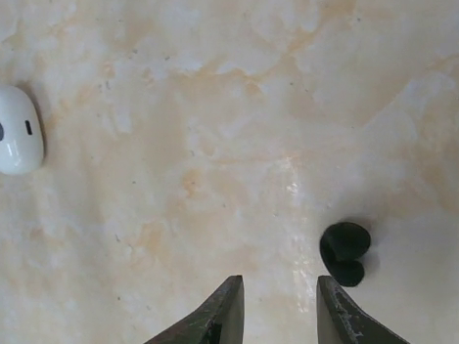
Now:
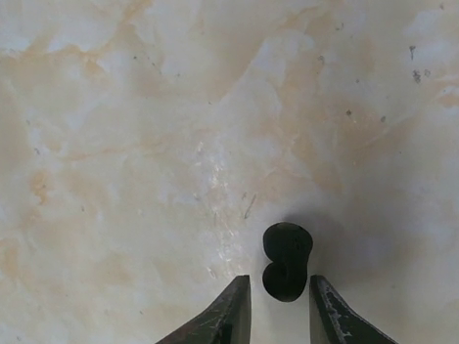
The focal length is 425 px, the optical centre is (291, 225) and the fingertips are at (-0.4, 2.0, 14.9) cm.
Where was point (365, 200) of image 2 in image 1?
out of view
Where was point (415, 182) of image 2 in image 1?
out of view
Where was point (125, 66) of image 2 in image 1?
[281, 90]
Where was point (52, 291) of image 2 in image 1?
[184, 271]
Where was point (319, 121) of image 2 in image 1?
[451, 152]
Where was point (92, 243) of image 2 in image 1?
[227, 235]
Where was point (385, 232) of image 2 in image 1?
out of view
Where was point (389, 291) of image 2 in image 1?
out of view
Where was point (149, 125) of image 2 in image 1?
[294, 141]
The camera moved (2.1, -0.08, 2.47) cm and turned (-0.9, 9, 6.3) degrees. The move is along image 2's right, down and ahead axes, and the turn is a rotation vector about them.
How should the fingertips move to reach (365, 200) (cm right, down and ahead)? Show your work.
Match in image 1: out of view, so can't triangulate
Depth by eye ≈ 13.7 cm
Right of the camera = (x - centre x) * depth / focal length = (365 - 291) * 13.7 / 425 = 2.4 cm
Down from the camera = (y - centre y) * depth / focal length = (200 - 225) * 13.7 / 425 = -0.8 cm
From the fingertips = (right, down, depth) - fingertips = (2.4, -0.8, 13.7) - (-0.4, 2.0, 14.9) = (2.8, -2.8, -1.2) cm
Between the fingers? no
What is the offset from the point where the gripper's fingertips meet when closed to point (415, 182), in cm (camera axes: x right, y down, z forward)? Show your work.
Match in image 1: out of view, so can't triangulate
Depth by eye ≈ 13.1 cm
Right of the camera = (x - centre x) * depth / focal length = (415 - 291) * 13.1 / 425 = 3.8 cm
Down from the camera = (y - centre y) * depth / focal length = (182 - 225) * 13.1 / 425 = -1.3 cm
From the fingertips = (right, down, depth) - fingertips = (3.8, -1.3, 13.1) - (-0.4, 2.0, 14.9) = (4.2, -3.3, -1.8) cm
Between the fingers? no
